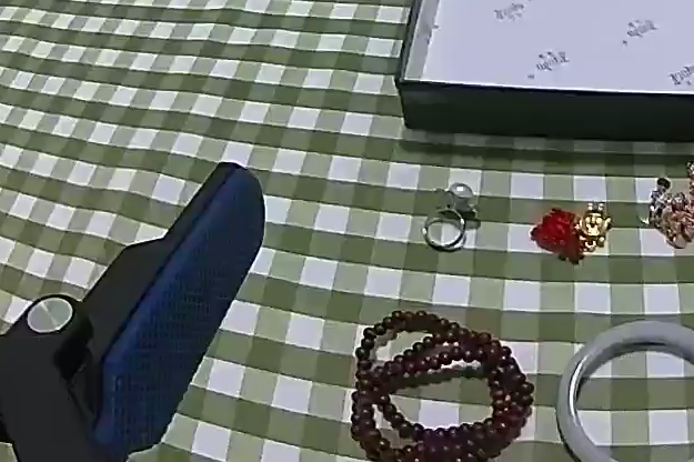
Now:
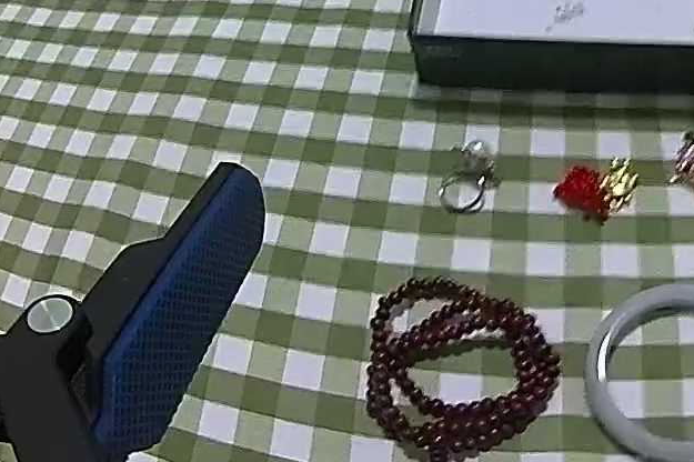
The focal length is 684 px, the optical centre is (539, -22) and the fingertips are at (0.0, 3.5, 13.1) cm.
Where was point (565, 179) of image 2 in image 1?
[542, 221]
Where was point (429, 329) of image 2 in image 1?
[411, 359]
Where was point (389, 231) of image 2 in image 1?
[374, 266]
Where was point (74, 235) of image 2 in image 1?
[76, 262]
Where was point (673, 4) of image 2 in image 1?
[652, 52]
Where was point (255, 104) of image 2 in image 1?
[250, 143]
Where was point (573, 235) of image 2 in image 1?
[549, 274]
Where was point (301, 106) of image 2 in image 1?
[294, 145]
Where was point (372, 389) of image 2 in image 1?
[356, 413]
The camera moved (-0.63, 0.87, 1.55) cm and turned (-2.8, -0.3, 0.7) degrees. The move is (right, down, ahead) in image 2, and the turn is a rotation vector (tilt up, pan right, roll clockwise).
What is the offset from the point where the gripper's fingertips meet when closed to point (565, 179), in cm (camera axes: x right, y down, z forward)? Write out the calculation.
In image 1: (542, 221)
Lens distortion: small
Without the rotation = (542, 221) rotated by (2.8, 0.3, -0.7) degrees = (548, 184)
Shift in x = 548 - 565 = -17 px
Pixels from centre = 548 - 539 = 9 px
Depth = (focal length * move right - pixels from centre * move ahead) / shift = (684 * (-0.63) - 9 * 1.55) / (-17) = (-430.92 - 13.95) / (-17) = -444.87 / (-17) = 26.2 cm
Right of the camera ≈ 1.0 cm
Down from the camera ≈ 7.9 cm
From the fingertips = (right, down, depth) - fingertips = (1.0, 7.9, 26.2) - (0.0, 3.5, 13.1) = (1.0, 4.4, 13.1) cm
Between the fingers? no
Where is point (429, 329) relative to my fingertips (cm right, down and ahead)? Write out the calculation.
In image 1: (411, 359)
Lens distortion: too large to triangulate
Depth ≈ 22.1 cm
Right of the camera ≈ -4.0 cm
Down from the camera ≈ 12.7 cm
From the fingertips = (right, down, depth) - fingertips = (-4.0, 12.7, 22.1) - (0.0, 3.5, 13.1) = (-4.0, 9.2, 9.0) cm
Between the fingers? no
